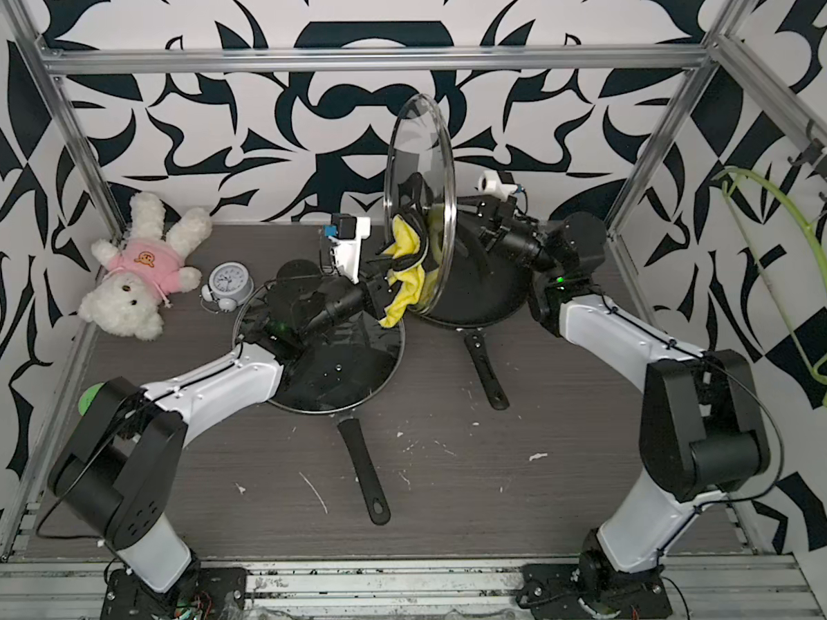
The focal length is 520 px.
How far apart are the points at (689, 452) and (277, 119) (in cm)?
88.4
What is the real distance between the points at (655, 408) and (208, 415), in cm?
43.8
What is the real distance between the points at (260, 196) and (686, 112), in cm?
89.4
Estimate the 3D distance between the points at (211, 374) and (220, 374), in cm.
1.3
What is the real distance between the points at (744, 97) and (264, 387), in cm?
92.3
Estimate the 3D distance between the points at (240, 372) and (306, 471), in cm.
36.3
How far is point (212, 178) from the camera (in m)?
1.18
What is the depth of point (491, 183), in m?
0.78
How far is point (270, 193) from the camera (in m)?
1.21
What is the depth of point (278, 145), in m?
1.11
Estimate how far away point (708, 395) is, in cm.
52.7
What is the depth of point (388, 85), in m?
1.01
